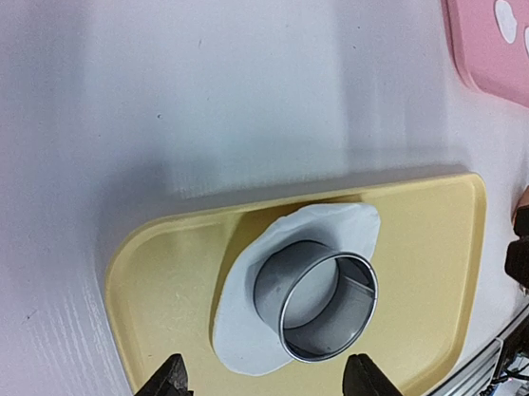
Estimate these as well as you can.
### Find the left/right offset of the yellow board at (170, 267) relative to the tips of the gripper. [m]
Left: 0.049 metres.

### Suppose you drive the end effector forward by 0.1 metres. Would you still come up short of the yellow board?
No.

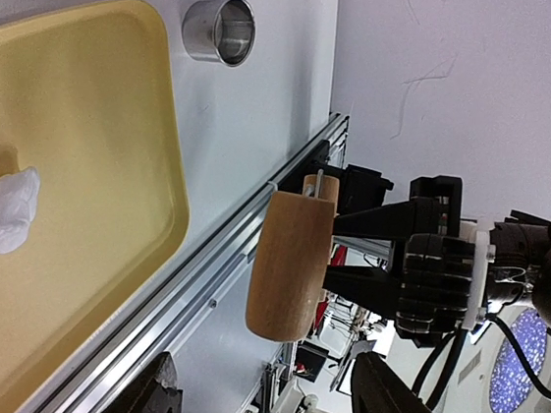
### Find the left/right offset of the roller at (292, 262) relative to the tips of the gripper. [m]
Right: 0.009 metres.

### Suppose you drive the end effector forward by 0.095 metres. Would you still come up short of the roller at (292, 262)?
No.

